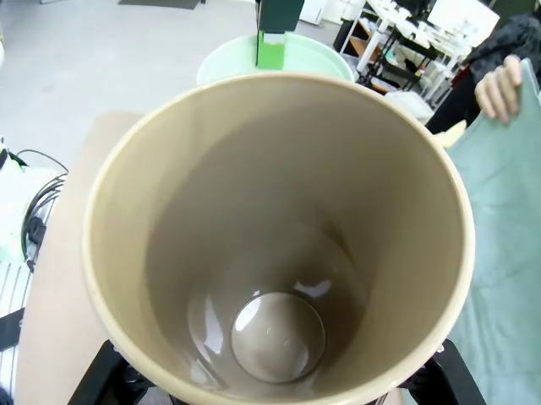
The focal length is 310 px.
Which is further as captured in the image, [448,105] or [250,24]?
[250,24]

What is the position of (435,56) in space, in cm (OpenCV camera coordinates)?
(131.6, -124.8, 203.7)

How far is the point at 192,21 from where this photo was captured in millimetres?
2471

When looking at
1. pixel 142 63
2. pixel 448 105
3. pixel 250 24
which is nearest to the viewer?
pixel 448 105

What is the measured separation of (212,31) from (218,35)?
7.8 cm

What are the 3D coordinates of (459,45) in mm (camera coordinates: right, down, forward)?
(1826, -1619, 2323)

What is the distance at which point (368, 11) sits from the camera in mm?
2467

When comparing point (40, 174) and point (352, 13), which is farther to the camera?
point (352, 13)

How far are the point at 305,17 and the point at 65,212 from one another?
3630 millimetres

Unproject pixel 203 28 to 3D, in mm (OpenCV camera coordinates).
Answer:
(-654, -1673, 2441)

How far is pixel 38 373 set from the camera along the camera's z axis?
0.279 metres

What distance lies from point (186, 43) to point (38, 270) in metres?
2.406

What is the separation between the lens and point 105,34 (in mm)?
2076

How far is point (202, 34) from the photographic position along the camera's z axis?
236.6cm

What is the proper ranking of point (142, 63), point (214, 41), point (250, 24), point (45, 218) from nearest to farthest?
point (45, 218), point (142, 63), point (214, 41), point (250, 24)

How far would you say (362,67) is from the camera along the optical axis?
100.29 inches

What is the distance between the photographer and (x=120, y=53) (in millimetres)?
1969

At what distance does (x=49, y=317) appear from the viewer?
1.070 ft

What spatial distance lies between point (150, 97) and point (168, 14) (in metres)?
1.396

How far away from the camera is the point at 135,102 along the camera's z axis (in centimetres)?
172.4

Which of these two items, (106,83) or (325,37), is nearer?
(106,83)

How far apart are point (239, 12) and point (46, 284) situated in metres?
3.341

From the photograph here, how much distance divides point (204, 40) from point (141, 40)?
0.539m
